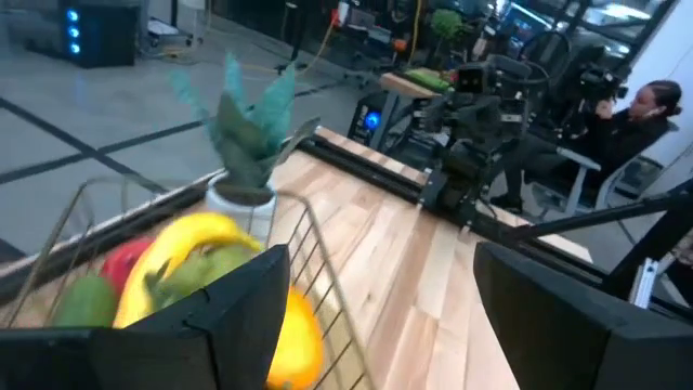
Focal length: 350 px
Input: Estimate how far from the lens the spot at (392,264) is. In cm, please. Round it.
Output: approximately 57 cm
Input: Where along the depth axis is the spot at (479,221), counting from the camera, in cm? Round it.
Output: approximately 75 cm
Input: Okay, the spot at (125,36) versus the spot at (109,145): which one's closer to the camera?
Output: the spot at (109,145)
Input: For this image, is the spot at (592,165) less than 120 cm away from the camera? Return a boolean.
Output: false
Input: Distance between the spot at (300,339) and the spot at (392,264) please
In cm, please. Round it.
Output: approximately 31 cm
